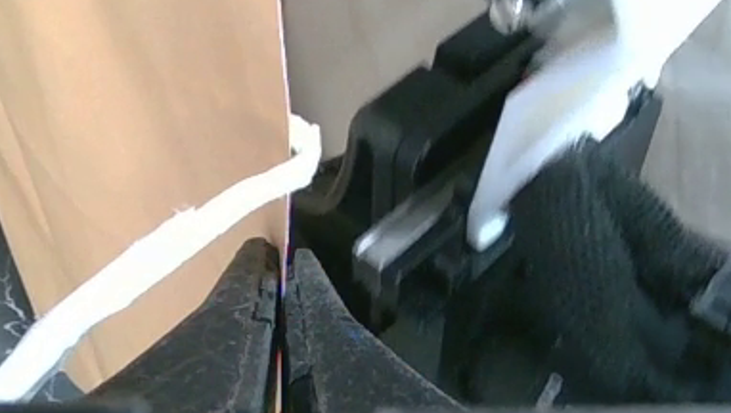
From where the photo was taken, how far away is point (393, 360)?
0.307 feet

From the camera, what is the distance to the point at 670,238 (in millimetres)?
157

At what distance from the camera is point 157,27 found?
14.7cm

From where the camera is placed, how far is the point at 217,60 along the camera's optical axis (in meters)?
0.136

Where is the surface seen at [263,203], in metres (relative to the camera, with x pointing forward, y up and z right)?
(0.123, 0.000, -0.015)

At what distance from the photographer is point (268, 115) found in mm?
131

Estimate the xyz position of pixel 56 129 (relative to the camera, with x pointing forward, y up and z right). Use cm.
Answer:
(20.7, 2.0, -8.0)

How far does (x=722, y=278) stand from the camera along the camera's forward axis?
152mm

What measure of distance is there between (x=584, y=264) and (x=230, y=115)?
6.7cm

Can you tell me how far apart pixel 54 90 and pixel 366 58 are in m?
0.130

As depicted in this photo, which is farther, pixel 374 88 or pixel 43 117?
pixel 374 88

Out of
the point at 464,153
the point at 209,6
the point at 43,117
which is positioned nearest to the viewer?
the point at 209,6

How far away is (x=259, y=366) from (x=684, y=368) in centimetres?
8.4

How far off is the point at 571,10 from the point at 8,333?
1.024 feet

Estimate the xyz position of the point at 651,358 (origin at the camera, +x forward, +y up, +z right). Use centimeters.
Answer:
(14.9, -2.6, 4.9)

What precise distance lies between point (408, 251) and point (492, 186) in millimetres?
18

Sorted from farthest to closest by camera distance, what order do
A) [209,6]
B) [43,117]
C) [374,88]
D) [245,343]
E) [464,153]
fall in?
[374,88] → [43,117] → [464,153] → [209,6] → [245,343]

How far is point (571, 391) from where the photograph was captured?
0.154m

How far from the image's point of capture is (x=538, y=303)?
15.5 centimetres

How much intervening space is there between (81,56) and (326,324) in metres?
0.105

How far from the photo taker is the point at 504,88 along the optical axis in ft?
0.511

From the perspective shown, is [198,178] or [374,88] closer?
[198,178]

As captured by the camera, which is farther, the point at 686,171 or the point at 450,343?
the point at 686,171
